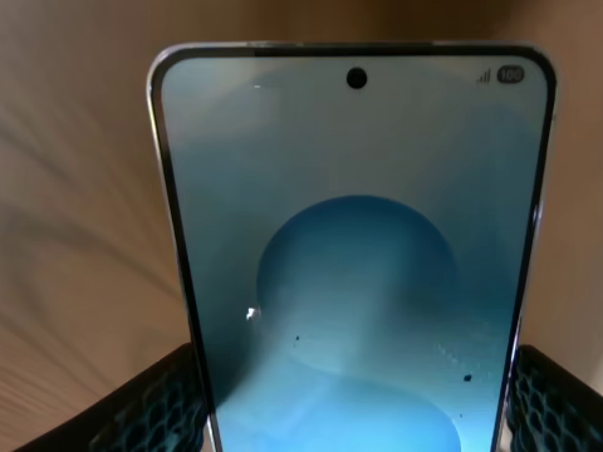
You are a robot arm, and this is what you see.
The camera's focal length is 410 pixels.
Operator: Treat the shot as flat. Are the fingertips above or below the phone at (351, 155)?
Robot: Below.
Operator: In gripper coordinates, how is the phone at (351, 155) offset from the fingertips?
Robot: 0.1 centimetres to the right, then 5.2 centimetres up, then 0.0 centimetres forward.
